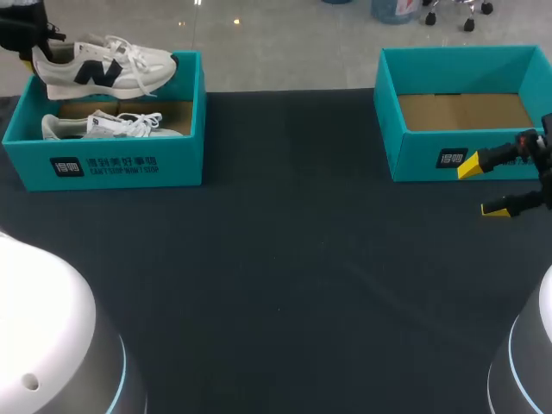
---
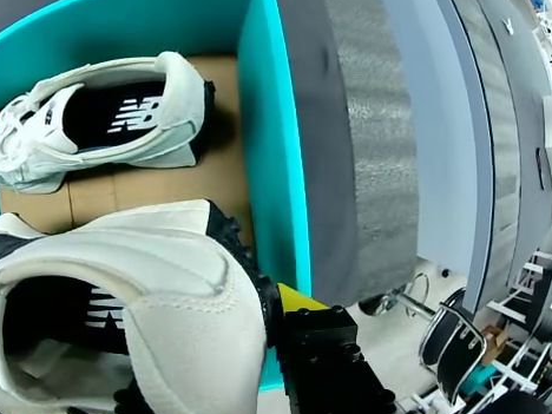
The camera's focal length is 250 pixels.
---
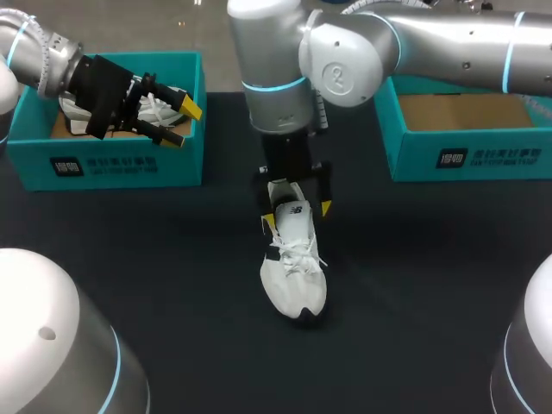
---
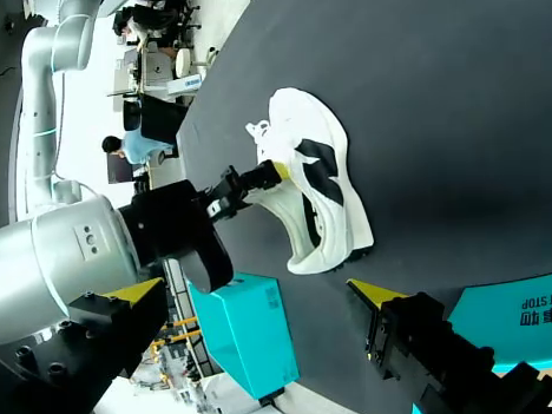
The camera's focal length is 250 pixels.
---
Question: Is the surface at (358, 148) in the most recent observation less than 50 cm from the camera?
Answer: yes

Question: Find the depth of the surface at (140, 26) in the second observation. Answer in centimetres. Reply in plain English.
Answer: 14.4 cm from the camera.

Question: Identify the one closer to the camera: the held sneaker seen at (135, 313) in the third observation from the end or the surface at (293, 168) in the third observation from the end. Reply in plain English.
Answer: Looks like the held sneaker seen at (135, 313) in the third observation from the end.

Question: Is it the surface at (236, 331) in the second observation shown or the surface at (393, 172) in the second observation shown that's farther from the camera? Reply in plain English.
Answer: The surface at (393, 172) in the second observation shown is deeper.

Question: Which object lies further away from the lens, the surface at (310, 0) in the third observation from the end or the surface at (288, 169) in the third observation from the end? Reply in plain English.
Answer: The more distant is the surface at (310, 0) in the third observation from the end.

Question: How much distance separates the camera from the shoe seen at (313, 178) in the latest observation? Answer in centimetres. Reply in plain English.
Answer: Somewhere near 31.8 cm.

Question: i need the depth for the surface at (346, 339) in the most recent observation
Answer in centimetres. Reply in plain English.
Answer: 40.7 cm.

